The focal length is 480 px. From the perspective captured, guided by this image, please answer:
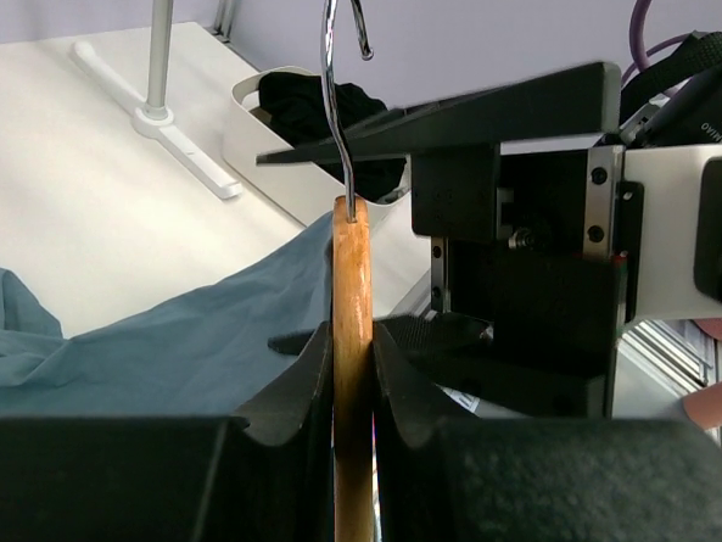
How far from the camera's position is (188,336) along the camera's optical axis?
1.648 feet

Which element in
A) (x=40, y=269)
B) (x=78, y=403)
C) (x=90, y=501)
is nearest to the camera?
(x=90, y=501)

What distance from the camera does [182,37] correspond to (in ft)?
2.997

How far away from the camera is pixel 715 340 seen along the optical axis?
1.058 metres

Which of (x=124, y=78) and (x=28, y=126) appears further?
(x=124, y=78)

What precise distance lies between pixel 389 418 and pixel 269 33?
107.2 centimetres

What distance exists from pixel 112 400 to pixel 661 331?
101.8 centimetres

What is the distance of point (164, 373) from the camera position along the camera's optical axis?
18.10 inches

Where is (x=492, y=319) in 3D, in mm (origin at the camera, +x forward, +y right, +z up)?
(207, 57, -21)

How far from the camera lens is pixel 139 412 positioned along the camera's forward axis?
428 millimetres

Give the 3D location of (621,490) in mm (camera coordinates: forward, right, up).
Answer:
(31, 17, -14)

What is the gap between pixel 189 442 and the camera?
33 millimetres

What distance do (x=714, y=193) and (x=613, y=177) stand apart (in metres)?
0.029

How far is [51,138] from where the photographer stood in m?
0.630

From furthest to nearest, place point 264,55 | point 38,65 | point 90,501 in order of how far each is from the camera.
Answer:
point 264,55, point 38,65, point 90,501

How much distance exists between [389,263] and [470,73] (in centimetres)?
37.0

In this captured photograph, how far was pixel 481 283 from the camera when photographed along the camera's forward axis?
8.46 inches

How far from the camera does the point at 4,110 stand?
2.052ft

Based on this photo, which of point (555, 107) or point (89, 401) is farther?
point (89, 401)

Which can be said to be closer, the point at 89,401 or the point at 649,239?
the point at 649,239

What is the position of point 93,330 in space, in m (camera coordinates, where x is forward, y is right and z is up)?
(0.457, -0.260, -0.058)

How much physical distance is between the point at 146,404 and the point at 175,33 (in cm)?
77.1

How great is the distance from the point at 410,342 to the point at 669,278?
0.093 meters
